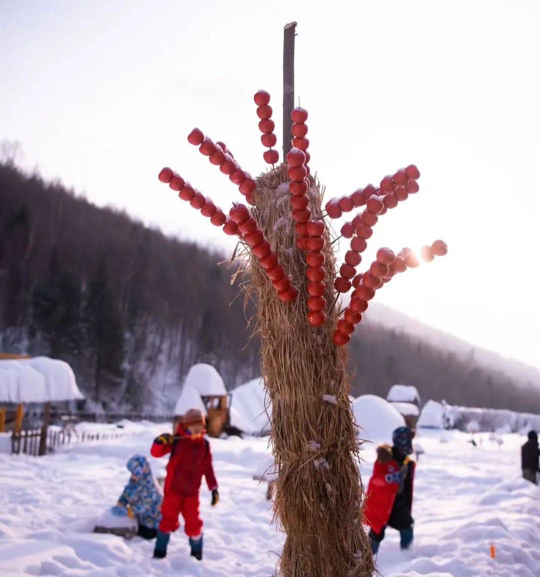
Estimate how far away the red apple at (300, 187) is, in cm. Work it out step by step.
Opposite edges: (289, 187), (308, 187)
Physical span ≈ 9.0 cm
Span in pixels = 308 - 289 = 19 px
Focal length ≈ 480 px
Depth = focal length · physical span / span in pixels = 480 · 9.0 / 19 = 227.4 cm
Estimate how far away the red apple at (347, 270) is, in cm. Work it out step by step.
Opposite edges: (340, 267), (355, 274)
Physical span ≈ 9.4 cm
Span in pixels = √((355 - 340)² + (274 - 267)²) = 17 px
Depth = focal length · physical span / span in pixels = 480 · 9.4 / 17 = 265.4 cm
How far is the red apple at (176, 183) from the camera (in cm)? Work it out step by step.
Opposite edges: (181, 177), (172, 190)
Physical span ≈ 7.7 cm
Span in pixels = √((181 - 172)² + (190 - 177)²) = 16 px
Depth = focal length · physical span / span in pixels = 480 · 7.7 / 16 = 231.0 cm
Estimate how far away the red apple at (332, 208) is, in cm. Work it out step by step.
Opposite edges: (330, 200), (336, 218)
Physical span ≈ 11.0 cm
Span in pixels = √((336 - 330)² + (218 - 200)²) = 19 px
Depth = focal length · physical span / span in pixels = 480 · 11.0 / 19 = 277.9 cm
